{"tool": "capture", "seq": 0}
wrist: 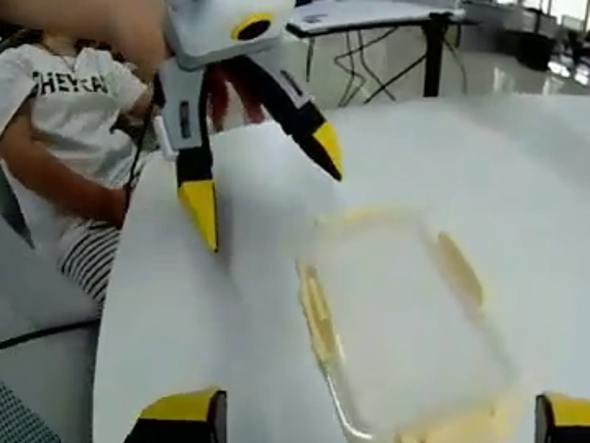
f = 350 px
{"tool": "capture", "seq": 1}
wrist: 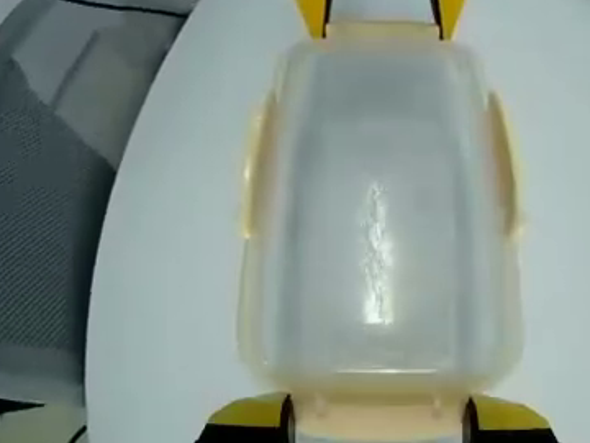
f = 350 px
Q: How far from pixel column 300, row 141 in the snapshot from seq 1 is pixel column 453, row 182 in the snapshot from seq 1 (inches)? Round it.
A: roughly 4 in
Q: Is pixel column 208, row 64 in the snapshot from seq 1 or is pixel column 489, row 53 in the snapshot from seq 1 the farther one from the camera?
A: pixel column 208, row 64 in the snapshot from seq 1
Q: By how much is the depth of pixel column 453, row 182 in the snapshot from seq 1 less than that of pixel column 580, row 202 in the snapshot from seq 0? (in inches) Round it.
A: 4 in
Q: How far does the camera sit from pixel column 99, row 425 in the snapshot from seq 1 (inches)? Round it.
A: roughly 8 in
